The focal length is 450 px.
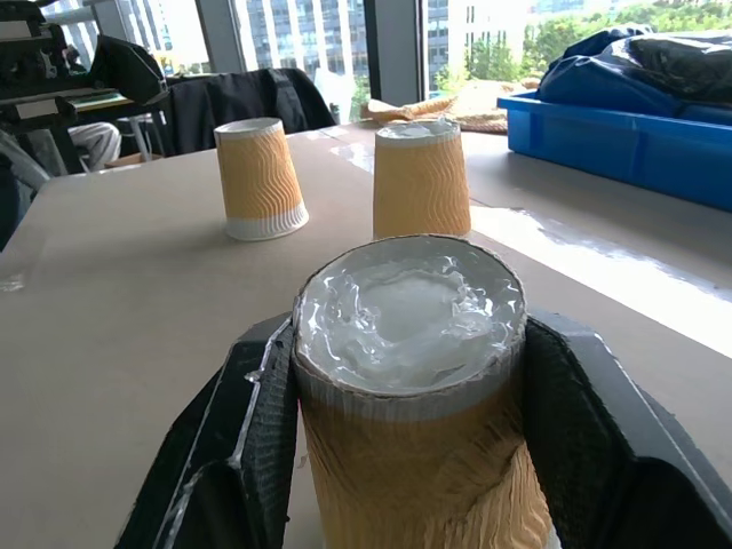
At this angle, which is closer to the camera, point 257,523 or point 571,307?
point 257,523

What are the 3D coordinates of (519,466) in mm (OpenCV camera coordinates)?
(31, 37, 87)

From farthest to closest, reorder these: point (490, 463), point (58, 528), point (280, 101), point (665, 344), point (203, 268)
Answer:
point (280, 101)
point (203, 268)
point (665, 344)
point (58, 528)
point (490, 463)

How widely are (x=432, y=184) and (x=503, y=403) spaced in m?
0.211

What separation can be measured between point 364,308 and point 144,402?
0.158m

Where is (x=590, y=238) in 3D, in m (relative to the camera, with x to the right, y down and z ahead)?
(0.162, -0.026, 0.311)

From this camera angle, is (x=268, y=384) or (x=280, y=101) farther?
(x=280, y=101)

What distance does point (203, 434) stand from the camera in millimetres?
62

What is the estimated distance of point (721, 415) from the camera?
0.544ft

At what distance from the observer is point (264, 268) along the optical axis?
1.059 ft

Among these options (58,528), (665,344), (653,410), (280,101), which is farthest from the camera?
(280,101)

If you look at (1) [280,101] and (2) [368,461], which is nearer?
(2) [368,461]

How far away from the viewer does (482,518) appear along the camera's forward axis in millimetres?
86

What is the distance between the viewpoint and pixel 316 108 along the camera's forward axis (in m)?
0.995

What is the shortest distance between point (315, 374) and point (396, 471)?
0.073 ft

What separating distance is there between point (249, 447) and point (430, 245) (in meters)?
0.069

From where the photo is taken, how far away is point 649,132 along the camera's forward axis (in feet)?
1.140

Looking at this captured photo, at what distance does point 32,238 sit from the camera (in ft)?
1.446

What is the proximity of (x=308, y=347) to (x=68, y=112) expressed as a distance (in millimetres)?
252

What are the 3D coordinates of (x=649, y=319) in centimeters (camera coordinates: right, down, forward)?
(14.7, 2.2, 22.5)

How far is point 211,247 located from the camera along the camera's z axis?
369 millimetres

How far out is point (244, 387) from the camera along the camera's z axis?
0.226 ft

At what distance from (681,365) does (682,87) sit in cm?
28.4
